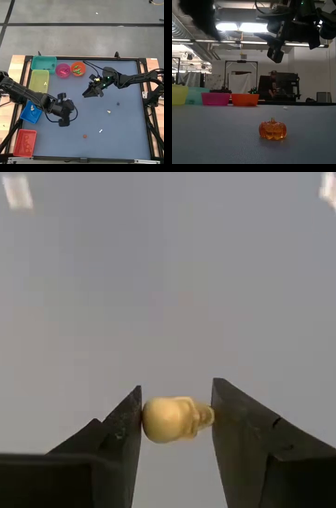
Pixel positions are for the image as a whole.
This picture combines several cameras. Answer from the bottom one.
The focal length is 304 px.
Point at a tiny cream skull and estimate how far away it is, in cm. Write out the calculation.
Position in the image: (175, 418)
Opposite edges: (177, 396), (179, 440)
Size in pixels = sqrt((179 - 177)^2 + (440 - 396)^2) = 44 px
Real size ≈ 1.4 cm
Depth = focal length * real size / size in pixels = 304 * 1.4 / 44 = 9.7 cm
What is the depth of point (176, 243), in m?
0.267
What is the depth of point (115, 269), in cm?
26.8
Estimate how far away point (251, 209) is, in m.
0.267
